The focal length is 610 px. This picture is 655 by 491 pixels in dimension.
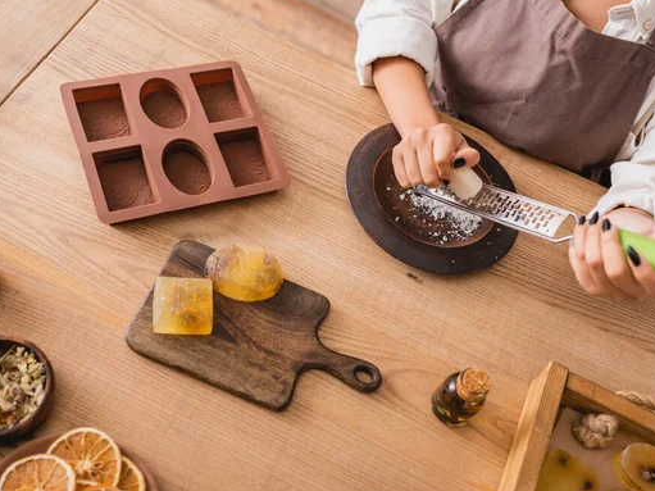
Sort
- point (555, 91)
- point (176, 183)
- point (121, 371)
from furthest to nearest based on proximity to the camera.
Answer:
point (555, 91) > point (176, 183) > point (121, 371)

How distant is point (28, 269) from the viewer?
84cm

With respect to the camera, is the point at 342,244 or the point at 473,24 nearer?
the point at 342,244

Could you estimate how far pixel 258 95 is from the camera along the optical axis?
107cm

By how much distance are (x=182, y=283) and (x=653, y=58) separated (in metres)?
0.89

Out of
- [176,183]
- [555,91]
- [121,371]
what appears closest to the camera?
[121,371]

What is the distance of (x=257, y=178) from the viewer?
100 centimetres

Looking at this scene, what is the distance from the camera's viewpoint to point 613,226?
0.88 metres

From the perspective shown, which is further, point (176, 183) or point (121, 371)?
point (176, 183)

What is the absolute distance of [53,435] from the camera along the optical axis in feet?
2.35

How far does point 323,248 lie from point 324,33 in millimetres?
998

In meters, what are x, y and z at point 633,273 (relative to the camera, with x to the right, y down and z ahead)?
(0.43, 0.04, 0.86)

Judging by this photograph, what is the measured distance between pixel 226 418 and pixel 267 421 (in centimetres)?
6

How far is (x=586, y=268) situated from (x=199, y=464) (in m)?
0.62

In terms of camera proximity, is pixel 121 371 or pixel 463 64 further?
pixel 463 64

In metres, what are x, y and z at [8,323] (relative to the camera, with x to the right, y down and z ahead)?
(-0.42, 0.10, 0.80)

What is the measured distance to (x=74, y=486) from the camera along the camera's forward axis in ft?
2.15

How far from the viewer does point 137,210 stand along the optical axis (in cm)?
90

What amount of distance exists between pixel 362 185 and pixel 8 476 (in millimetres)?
646

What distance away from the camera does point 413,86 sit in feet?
3.60

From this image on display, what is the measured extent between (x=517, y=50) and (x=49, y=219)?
0.86 meters

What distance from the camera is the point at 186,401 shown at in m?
0.81

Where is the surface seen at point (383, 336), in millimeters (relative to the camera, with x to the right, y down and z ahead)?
(84, 136, 911)
